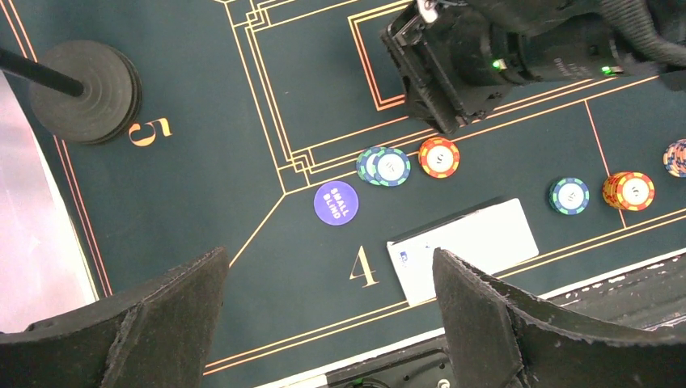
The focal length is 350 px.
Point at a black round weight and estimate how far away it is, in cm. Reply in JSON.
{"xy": [84, 119], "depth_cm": 35.3}
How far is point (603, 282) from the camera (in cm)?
38.0
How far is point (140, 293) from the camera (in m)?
0.09
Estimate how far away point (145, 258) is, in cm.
37.2
